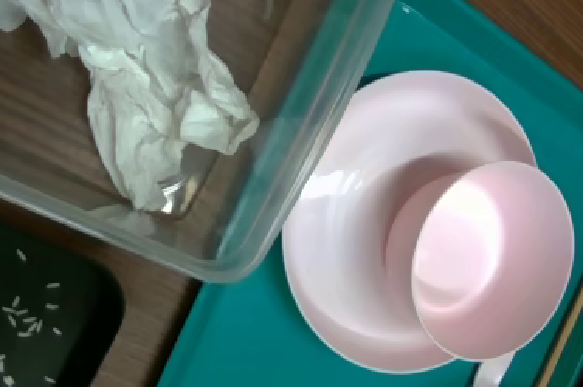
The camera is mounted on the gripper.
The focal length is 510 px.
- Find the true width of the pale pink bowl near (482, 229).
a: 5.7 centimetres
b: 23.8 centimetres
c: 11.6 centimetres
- c
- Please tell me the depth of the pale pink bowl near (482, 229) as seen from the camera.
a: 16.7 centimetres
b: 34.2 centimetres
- b
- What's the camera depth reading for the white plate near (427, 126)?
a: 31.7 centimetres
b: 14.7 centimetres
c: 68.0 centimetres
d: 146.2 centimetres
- a
